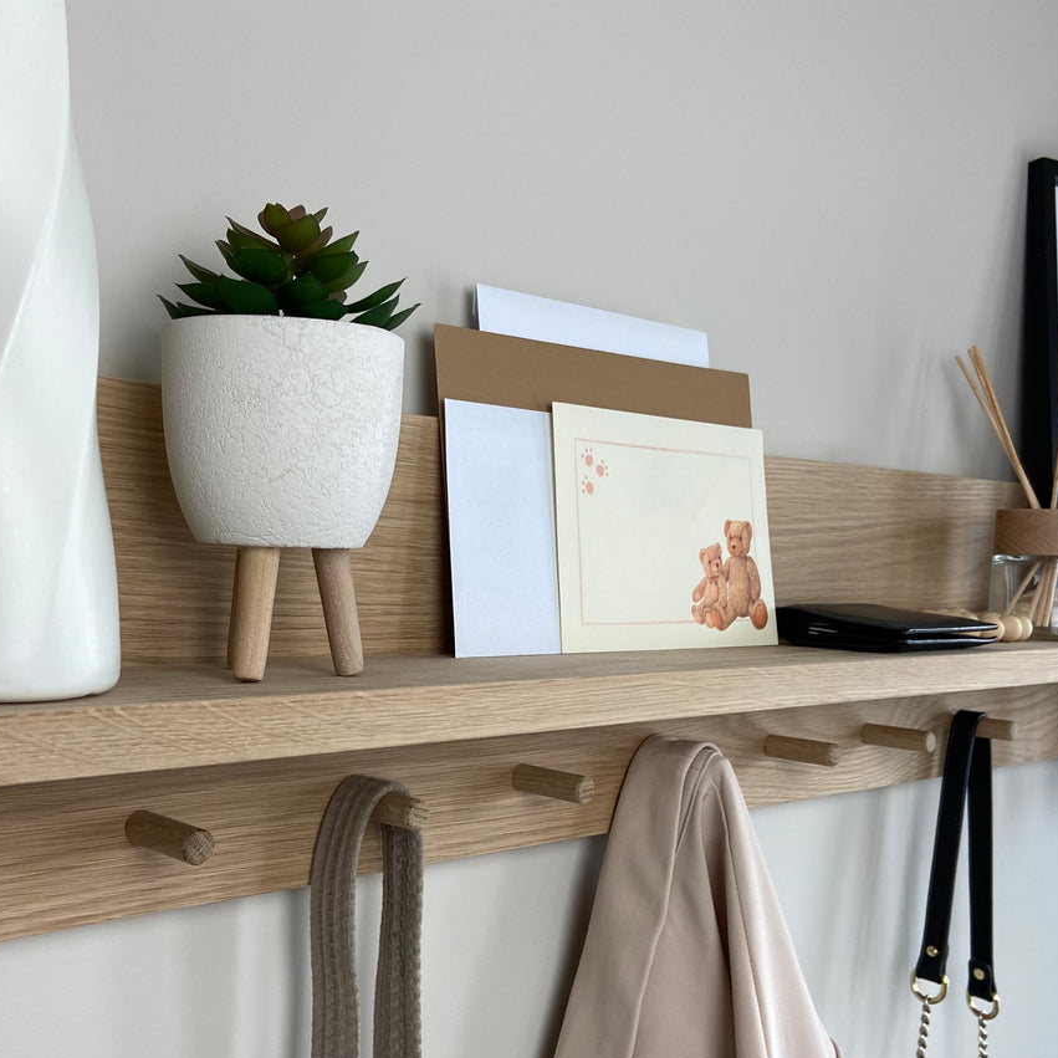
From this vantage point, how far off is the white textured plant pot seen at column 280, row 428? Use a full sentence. The white textured plant pot seen at column 280, row 428 sits 636mm from the camera.
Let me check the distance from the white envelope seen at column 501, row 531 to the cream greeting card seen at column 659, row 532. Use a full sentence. The estimated distance from the cream greeting card seen at column 659, row 532 to the white envelope seen at column 501, row 531 is 105mm.
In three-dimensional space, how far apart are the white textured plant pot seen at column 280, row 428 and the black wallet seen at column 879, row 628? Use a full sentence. The estimated distance from the black wallet seen at column 879, row 628 to the white textured plant pot seen at column 280, row 428 is 374mm.
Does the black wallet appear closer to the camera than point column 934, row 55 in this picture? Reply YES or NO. YES
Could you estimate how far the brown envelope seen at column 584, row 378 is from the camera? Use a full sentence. The brown envelope seen at column 584, row 378 sits 836mm from the camera.
